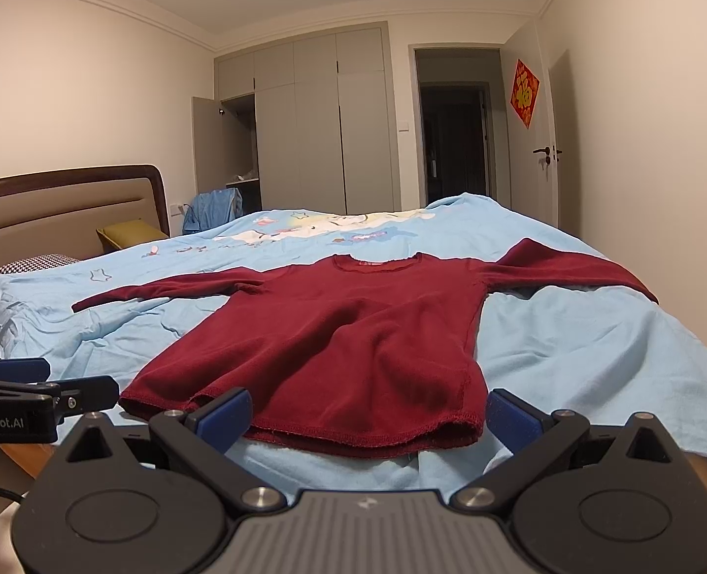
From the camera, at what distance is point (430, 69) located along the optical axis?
11.902 feet

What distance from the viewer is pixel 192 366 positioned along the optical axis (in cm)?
35.3

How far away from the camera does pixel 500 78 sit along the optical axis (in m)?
3.592

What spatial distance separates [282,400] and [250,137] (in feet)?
13.644

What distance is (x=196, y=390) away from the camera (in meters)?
0.336

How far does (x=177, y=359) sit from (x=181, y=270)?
0.651 meters

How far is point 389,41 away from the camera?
2780 millimetres

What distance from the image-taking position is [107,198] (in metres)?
1.871

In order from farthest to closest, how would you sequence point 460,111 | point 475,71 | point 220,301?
point 460,111
point 475,71
point 220,301

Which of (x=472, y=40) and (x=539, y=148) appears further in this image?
(x=472, y=40)

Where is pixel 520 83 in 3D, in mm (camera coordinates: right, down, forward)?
(1275, -1613, 2324)

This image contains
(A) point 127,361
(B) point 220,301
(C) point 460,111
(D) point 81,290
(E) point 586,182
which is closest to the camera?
(A) point 127,361

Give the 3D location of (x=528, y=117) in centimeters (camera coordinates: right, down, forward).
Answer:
(128.9, -129.2, 230.2)

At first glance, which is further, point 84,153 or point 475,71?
point 475,71

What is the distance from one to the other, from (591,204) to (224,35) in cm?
377.6

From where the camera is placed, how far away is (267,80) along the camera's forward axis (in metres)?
3.096

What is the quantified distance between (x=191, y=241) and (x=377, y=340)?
1.375 metres

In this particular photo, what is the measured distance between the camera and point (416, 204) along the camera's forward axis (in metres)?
3.148

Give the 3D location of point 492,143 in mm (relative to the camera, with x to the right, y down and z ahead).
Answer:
(1692, -1796, 4025)

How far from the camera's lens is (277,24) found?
2.903 meters

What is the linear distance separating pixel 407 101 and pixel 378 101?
25.3 centimetres

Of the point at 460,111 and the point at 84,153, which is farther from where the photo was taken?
the point at 460,111

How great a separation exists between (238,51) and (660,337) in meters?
4.038
